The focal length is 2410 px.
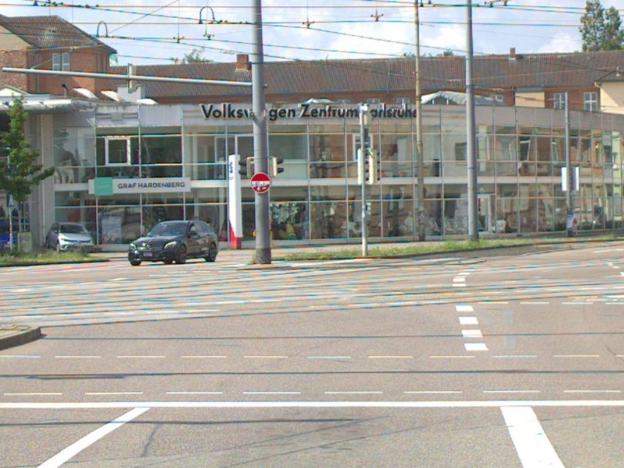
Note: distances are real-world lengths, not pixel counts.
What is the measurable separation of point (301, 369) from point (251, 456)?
9164 millimetres

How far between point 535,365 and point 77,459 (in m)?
10.7

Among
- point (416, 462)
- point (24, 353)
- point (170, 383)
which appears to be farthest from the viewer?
point (24, 353)

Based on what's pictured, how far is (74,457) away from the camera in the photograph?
49.7 ft

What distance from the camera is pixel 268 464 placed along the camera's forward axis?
48.8 ft

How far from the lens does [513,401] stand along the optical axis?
2010 cm

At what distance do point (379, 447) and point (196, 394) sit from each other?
5.01m

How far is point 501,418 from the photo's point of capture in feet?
60.5

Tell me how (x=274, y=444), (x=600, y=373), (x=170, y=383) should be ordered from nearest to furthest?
(x=274, y=444)
(x=170, y=383)
(x=600, y=373)

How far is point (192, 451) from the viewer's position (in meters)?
15.8

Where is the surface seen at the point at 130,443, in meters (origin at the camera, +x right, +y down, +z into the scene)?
(-1.23, 1.41, 16.22)

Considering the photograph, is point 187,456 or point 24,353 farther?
point 24,353

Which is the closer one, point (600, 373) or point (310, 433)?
point (310, 433)

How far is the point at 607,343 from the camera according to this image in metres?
29.4

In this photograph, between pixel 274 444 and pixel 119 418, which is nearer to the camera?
pixel 274 444

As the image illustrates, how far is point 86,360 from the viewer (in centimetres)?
2590

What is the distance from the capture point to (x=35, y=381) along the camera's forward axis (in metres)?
22.5

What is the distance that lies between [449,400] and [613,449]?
4299mm

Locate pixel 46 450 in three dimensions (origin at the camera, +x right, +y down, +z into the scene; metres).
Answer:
(-1.72, 1.40, 15.56)

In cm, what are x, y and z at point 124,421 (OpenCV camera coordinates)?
(-142, 140, 1815)

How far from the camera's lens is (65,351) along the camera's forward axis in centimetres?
2745

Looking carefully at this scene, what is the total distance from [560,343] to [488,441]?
1291cm

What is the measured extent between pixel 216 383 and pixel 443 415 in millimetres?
3998
